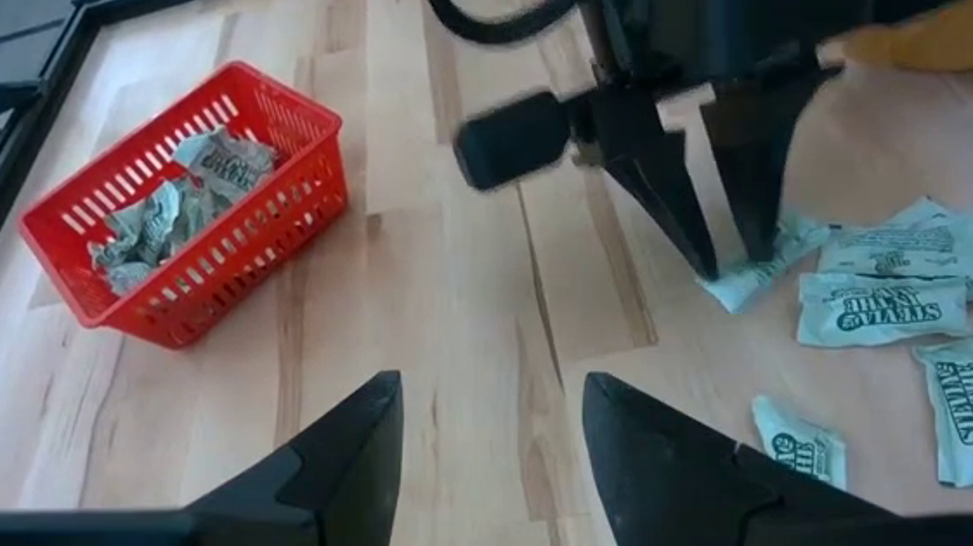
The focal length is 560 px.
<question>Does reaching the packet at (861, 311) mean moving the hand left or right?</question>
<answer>right</answer>
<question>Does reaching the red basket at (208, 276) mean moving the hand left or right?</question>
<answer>left</answer>
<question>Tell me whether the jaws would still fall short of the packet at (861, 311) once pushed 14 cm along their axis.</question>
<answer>nope</answer>
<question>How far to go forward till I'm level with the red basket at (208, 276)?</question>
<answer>16.3 cm</answer>
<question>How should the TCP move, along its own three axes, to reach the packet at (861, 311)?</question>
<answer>15.2 cm to the right, 2.3 cm down and 10.6 cm forward</answer>
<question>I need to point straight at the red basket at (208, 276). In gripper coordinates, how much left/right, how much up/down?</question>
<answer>12.5 cm to the left and 2.8 cm down</answer>
